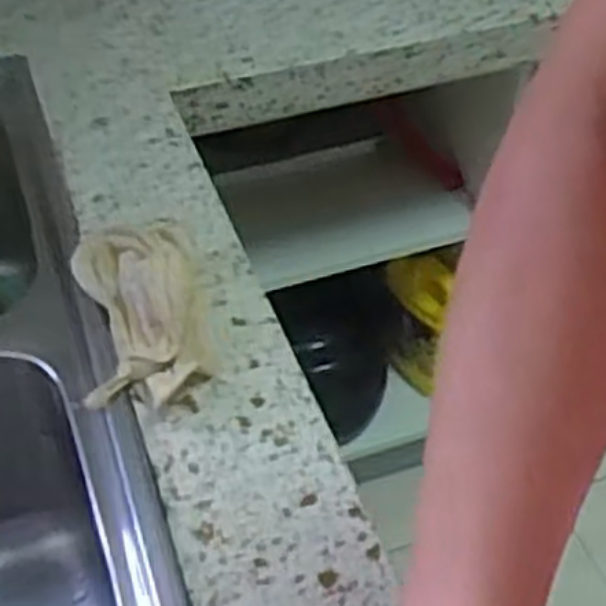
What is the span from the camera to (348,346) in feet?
4.463

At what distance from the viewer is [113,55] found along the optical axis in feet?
3.035

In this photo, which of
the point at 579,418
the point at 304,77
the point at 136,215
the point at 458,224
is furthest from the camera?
the point at 458,224

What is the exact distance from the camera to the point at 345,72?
3.068 ft

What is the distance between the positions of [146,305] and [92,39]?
40.0cm

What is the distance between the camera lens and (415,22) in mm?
970

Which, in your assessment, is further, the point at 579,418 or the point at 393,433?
the point at 393,433

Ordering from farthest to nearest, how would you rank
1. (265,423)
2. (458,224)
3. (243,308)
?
(458,224) → (243,308) → (265,423)

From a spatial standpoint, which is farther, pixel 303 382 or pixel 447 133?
pixel 447 133

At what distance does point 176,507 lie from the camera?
56.4cm

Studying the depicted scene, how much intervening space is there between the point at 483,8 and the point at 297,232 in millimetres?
390

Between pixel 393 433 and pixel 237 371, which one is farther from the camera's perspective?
pixel 393 433

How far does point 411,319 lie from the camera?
4.521ft

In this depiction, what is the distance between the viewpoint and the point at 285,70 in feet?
3.005

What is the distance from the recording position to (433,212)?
125.6 centimetres

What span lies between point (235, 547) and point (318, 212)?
31.86 inches

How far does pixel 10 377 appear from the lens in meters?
0.680

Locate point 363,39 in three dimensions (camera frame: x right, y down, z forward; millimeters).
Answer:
(58, -252, 946)

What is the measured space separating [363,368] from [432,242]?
0.222 meters

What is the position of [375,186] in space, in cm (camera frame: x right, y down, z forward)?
(9.7, -15.5, 131.1)

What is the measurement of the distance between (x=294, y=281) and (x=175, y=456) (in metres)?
0.616

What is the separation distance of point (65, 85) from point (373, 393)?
2.151ft

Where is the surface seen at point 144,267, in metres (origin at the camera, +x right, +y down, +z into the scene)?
(-0.104, -0.023, 0.657)
